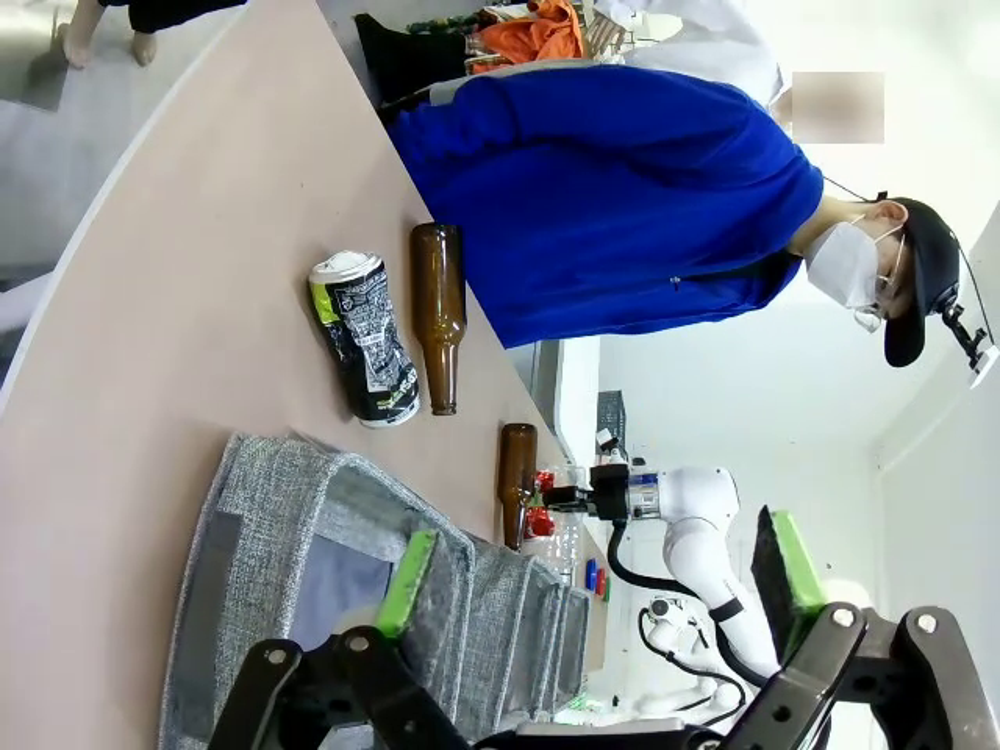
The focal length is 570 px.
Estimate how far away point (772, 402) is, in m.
3.18
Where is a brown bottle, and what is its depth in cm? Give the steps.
Pixel: (435, 242)
Opposite edges: (435, 223), (444, 414)
Apparent size = √((444 − 435)² + (414 − 223)²) = 191 px
Physical size ≈ 19.0 cm
Depth = focal length × physical size ÷ apparent size = 570 × 19.0 ÷ 191 = 56.7 cm
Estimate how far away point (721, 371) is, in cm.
305.2
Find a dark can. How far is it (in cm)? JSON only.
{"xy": [349, 285], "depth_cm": 38.2}
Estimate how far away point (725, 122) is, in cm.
56.0
